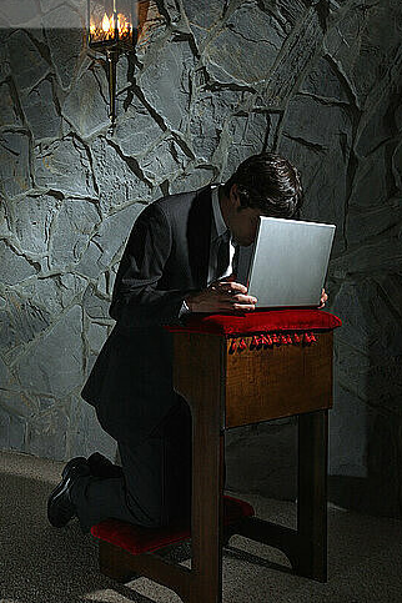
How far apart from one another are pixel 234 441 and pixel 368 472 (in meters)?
0.52

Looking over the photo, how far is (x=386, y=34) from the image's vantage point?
246 cm

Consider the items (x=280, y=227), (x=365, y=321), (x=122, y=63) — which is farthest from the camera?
(x=122, y=63)

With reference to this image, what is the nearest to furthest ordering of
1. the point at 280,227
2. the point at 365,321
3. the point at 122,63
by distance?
the point at 280,227 < the point at 365,321 < the point at 122,63

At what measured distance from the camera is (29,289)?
3.30m

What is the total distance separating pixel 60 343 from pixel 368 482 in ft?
4.71

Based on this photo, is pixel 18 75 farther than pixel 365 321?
Yes

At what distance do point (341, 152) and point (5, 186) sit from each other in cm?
159

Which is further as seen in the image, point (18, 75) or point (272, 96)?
point (18, 75)

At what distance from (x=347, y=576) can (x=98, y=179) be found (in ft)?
6.11

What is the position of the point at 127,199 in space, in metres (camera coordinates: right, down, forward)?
(-0.30, -0.42, 3.04)

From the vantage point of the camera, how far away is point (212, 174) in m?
2.83

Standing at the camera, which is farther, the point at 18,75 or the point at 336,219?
the point at 18,75

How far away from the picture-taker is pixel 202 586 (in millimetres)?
1717

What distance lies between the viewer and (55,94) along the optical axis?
3.22 meters

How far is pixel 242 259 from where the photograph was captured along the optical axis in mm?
2072

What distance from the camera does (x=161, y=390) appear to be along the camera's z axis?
75.4 inches

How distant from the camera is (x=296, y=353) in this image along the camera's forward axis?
1.84 m

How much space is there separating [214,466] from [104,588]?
20.6 inches

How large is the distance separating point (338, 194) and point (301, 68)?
0.47 metres

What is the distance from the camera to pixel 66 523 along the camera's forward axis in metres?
2.35

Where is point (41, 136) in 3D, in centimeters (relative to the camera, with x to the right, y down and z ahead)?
(-70, -72, 326)

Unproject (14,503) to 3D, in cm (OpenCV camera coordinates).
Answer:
(-66, 72, 262)
